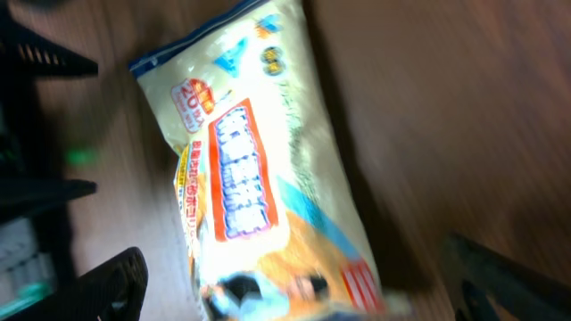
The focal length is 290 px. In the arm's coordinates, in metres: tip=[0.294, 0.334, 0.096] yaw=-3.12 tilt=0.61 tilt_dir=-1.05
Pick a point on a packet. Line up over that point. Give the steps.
Packet: pixel (282, 262)
Going straight down, the gripper lands at: (319, 236)
Gap right in the image ≈ -0.018 m
Gap up in the image ≈ -0.014 m
Image right, in the arm's axes = (cos(yaw), sin(yaw)) = (cos(-3.12), sin(-3.12)) = (-1.000, -0.022)
Image up, in the arm's axes = (-sin(yaw), cos(yaw)) = (0.022, -1.000)
Move = gap right × image right + gap up × image up = -0.018 × (-1.000, -0.022) + (-0.014) × (0.022, -1.000) = (0.018, 0.014) m
New position = tip + move = (0.294, 0.334) + (0.018, 0.014) = (0.312, 0.348) m
Length of the move = √(0.018² + 0.014²) = 0.023 m
Lined up before the move (within 0.02 m)? 0.023 ≥ 0.02, so no
